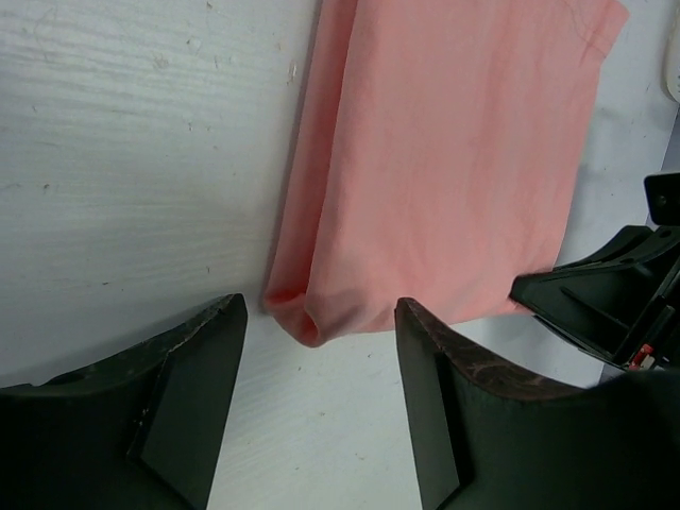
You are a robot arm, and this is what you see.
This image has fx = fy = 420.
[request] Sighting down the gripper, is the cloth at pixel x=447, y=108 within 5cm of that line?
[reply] no
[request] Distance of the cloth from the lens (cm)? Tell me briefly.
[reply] The camera is separated from the cloth by 18.0cm.
